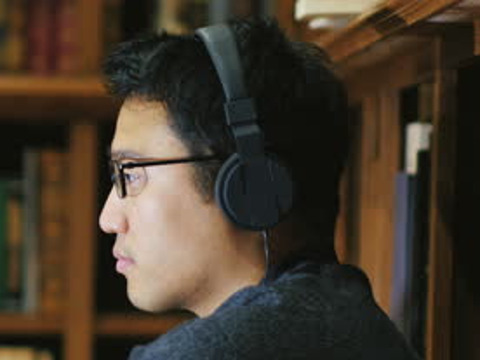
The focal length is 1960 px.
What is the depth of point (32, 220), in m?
3.349
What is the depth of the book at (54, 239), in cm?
334.4
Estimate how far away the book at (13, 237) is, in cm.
335.3
